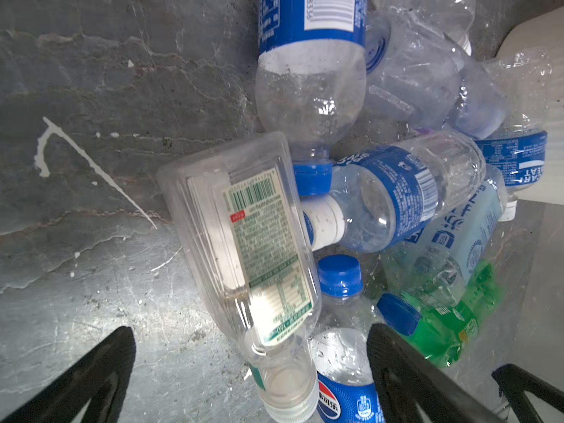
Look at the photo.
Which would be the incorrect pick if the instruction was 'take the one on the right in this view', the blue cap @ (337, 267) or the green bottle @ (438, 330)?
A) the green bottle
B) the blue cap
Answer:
B
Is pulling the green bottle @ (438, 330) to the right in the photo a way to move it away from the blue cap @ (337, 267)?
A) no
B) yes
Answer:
B
